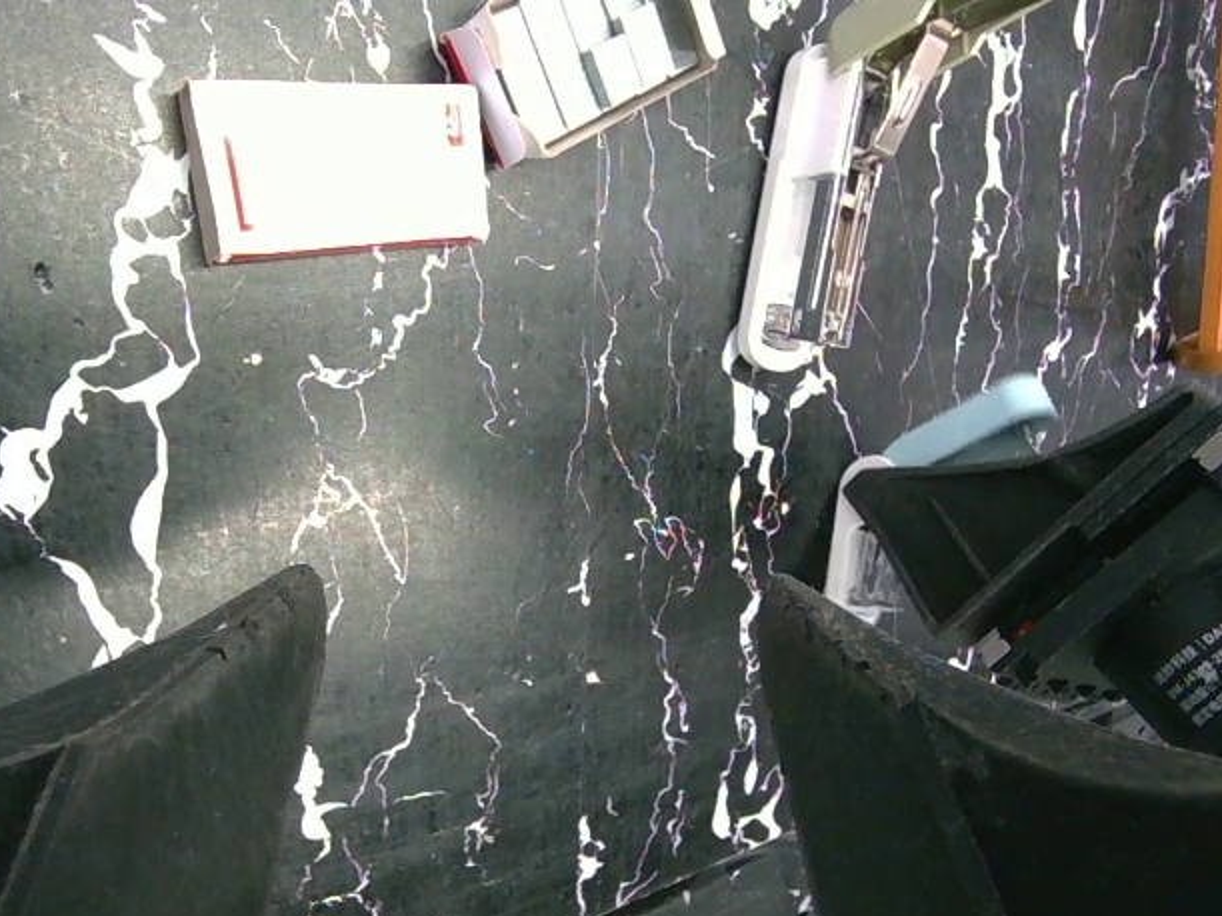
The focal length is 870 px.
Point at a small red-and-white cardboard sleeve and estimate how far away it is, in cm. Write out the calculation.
Location: (331, 169)
Edges: (191, 174), (482, 149)
Size in the image = √((482 - 191)² + (174 - 149)²) = 292 px
True size ≈ 6.9 cm
Depth = focal length · true size / size in the image = 870 · 6.9 / 292 = 20.6 cm
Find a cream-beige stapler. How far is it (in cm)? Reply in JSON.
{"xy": [813, 221], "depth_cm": 27.6}
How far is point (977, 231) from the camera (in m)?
0.352
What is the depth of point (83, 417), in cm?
19.7
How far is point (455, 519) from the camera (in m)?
0.253
